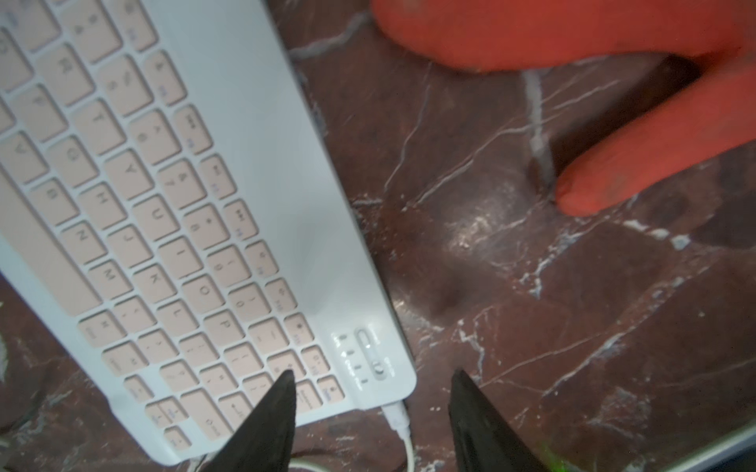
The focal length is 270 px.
### What's the left/right, up/down, in/out move that gets the jaws onto the white plug at x=394, y=415 (centimeters)? Answer in JSON. Count left and down and forward as positive.
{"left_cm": -1.1, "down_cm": 4.8, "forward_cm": 1.8}

### Ignoring left-right and up-down, how far ahead of the fingers along the gripper's pointing direction is the pink keyboard at x=163, y=204 (centimeters)? Answer in JSON.
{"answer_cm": 3.4}

### The pink keyboard at x=163, y=204 is on the left or the right of the end effector? Answer in JSON.
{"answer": "left"}

